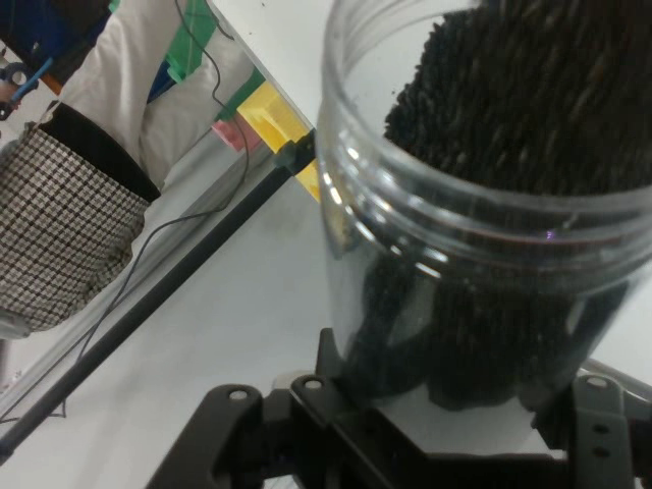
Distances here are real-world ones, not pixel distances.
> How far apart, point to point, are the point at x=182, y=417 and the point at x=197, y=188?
1.10m
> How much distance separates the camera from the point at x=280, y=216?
1.62m
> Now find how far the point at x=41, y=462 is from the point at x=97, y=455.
0.19m
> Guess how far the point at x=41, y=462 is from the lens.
1.42m
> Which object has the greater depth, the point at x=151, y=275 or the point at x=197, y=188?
the point at x=197, y=188
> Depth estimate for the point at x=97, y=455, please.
1.33m
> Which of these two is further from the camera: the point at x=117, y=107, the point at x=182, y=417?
the point at x=117, y=107
